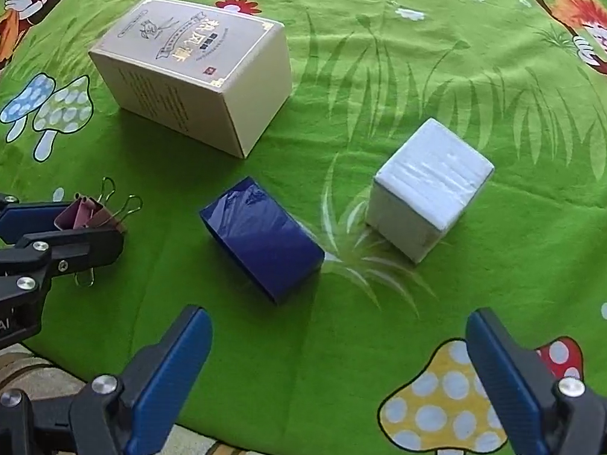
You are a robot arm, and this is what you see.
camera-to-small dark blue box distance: 14 cm
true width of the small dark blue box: 3 cm
